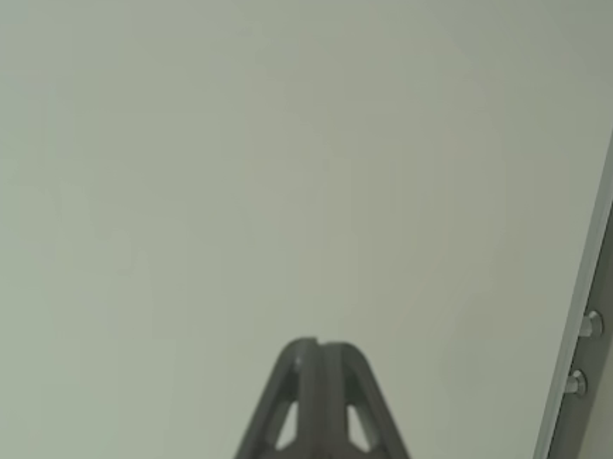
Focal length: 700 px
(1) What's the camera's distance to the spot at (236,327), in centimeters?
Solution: approx. 79.1 cm
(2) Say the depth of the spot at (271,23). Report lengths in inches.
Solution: approx. 26.4 in
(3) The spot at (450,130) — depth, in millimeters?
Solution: approx. 729 mm
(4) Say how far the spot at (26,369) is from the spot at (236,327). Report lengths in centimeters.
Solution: approx. 24.7 cm
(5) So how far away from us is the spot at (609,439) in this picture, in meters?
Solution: approx. 0.889 m
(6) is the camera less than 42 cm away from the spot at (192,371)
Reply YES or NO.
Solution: NO
